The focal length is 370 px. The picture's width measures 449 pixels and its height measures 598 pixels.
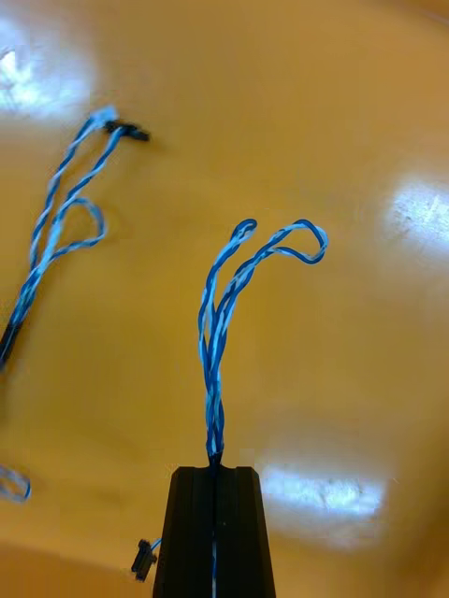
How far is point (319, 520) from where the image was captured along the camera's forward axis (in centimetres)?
17.9

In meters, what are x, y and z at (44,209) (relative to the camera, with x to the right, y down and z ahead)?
(-0.063, -0.033, 0.134)

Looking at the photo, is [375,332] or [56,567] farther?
[56,567]

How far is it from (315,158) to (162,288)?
0.07 meters

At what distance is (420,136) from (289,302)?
0.07 metres

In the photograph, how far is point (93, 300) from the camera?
0.473ft

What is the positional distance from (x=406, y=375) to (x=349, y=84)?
0.12 m

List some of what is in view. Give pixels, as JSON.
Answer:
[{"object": "held cable", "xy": [57, 224]}]

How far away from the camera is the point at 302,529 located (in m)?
0.18

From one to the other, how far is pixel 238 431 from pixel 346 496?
65 millimetres

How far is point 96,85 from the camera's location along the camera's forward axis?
0.12 metres

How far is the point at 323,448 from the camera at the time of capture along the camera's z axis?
16.7 cm

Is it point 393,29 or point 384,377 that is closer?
point 393,29

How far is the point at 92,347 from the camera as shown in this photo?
150mm

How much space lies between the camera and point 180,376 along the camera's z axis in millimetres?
154

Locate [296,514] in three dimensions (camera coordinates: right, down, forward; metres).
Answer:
(0.039, 0.105, 0.178)

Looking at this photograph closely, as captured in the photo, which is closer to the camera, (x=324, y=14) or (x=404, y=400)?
(x=324, y=14)

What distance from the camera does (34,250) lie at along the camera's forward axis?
13.7cm
